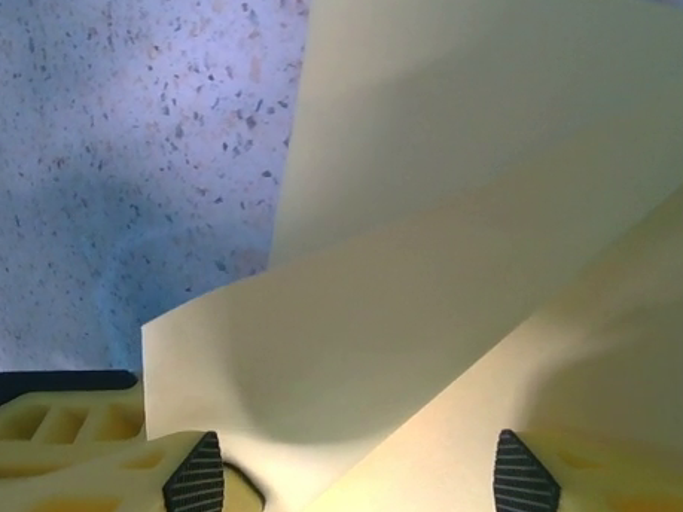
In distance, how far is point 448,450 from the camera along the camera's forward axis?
113 millimetres

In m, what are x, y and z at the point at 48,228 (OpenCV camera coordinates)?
(-0.113, -0.011, 0.226)

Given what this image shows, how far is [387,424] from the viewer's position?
0.315ft

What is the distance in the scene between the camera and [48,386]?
137 millimetres

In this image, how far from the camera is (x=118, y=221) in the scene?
18.2cm

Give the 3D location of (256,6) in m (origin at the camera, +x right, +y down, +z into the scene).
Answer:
(-0.017, -0.050, 0.115)

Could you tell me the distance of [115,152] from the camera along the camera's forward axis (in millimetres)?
172

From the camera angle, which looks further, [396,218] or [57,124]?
[57,124]

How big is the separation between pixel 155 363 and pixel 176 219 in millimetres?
72

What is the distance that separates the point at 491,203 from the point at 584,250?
0.014m

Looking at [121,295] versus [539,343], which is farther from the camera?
[121,295]

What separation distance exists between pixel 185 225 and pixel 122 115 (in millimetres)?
38

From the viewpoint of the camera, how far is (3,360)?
0.326 metres

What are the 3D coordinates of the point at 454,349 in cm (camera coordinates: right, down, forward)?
(1.7, 1.4, 9.0)

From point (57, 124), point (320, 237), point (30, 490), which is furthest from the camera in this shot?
point (57, 124)

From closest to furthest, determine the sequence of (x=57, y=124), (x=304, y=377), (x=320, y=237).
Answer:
(x=304, y=377) < (x=320, y=237) < (x=57, y=124)

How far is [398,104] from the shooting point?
0.099 meters

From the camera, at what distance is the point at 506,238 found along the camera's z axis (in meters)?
0.083

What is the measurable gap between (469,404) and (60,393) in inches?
3.62

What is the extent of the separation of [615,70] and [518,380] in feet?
0.168

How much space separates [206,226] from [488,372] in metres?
0.082

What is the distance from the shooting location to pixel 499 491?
9.3 cm

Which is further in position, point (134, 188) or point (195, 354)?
point (134, 188)
